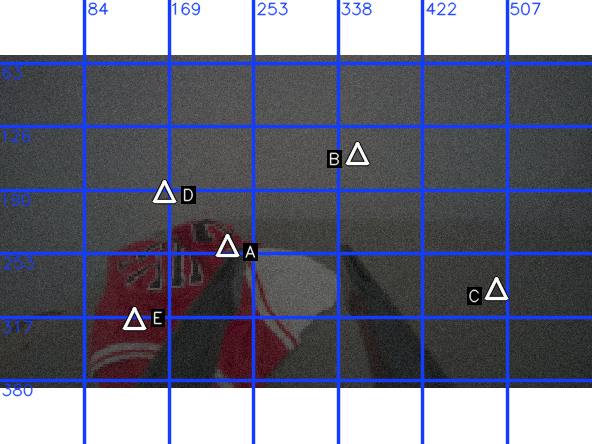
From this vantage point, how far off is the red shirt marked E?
8.3 in
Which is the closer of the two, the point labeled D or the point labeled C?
the point labeled C
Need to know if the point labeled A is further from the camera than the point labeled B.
no
